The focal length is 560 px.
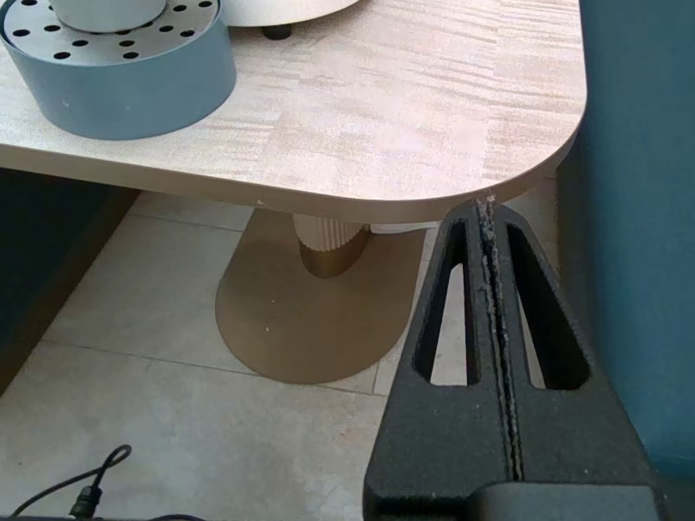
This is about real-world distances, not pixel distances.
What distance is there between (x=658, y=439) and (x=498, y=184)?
1.174 ft

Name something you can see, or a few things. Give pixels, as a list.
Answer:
- cable [88,499]

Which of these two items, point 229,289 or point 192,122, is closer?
point 192,122

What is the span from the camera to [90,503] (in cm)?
79.4

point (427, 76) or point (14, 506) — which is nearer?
point (427, 76)

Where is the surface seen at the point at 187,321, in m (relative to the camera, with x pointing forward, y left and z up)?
(1.100, 0.297, -0.115)

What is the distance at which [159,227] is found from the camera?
1.252 metres

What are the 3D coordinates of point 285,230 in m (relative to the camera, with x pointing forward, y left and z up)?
(1.228, 0.133, 0.065)

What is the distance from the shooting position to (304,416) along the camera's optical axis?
0.977m

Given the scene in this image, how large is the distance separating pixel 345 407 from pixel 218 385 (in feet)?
0.746

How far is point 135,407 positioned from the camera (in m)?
1.008

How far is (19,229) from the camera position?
969 millimetres

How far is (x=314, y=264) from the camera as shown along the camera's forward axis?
3.677 feet

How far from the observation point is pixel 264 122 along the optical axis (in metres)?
0.349

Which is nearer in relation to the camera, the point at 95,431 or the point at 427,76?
the point at 427,76

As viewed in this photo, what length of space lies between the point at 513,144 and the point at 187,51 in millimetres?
195

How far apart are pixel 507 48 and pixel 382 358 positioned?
28.00 inches

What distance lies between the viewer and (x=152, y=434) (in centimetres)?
97.7
